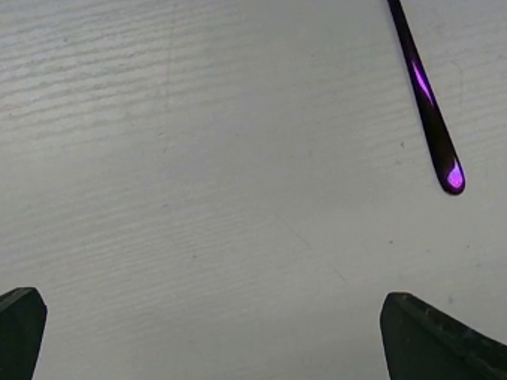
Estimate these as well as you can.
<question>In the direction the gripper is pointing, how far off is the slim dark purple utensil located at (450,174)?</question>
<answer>107 mm</answer>
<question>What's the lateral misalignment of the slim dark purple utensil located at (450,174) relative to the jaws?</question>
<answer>right by 103 mm</answer>
